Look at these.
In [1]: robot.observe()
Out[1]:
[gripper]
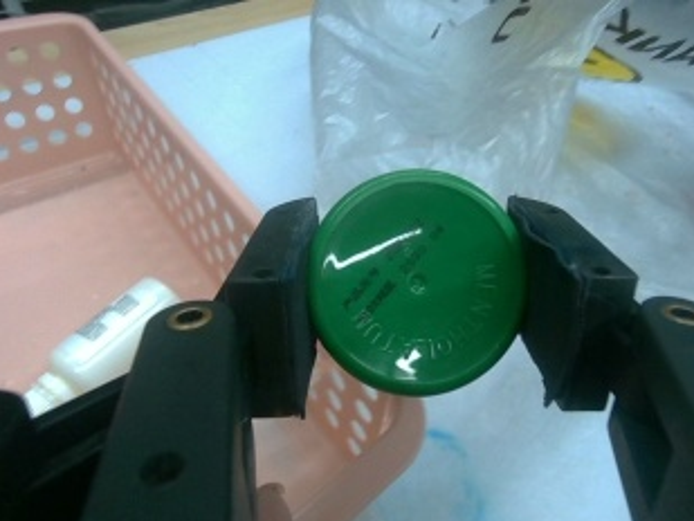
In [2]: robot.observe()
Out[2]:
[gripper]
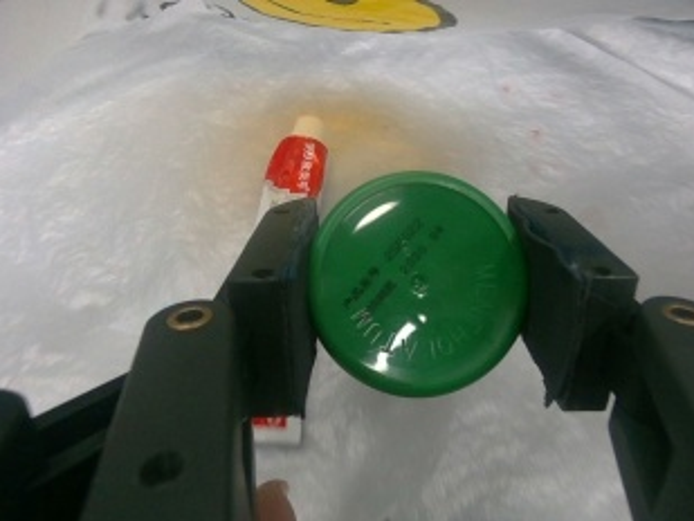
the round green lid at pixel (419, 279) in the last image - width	3.7 cm
